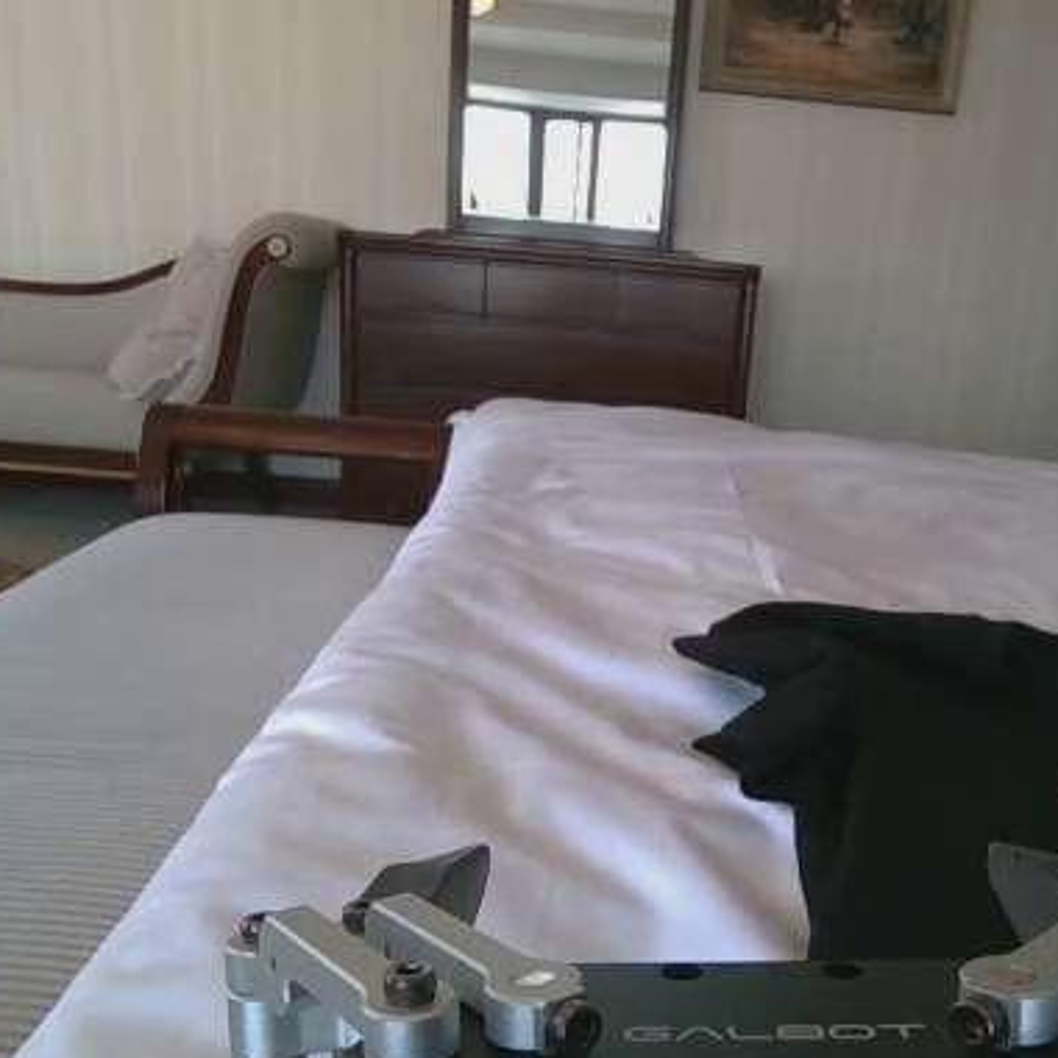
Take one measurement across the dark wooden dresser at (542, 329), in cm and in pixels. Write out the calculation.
Physical size ≈ 112.5 cm
Edge pixels: (344, 324), (750, 336)
Size in the image = √((750 − 344)² + (336 − 324)²) = 406 px
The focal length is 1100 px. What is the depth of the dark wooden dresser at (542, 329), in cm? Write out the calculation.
Depth = focal length × physical size ÷ size in the image = 1100 × 112.5 ÷ 406 = 304.8 cm
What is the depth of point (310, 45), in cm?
323.0
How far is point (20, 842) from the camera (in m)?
0.721
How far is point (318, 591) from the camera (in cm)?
128.1
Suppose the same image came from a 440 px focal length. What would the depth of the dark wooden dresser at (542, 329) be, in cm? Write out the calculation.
Depth = focal length × physical size ÷ size in the image = 440 × 112.5 ÷ 406 = 121.9 cm
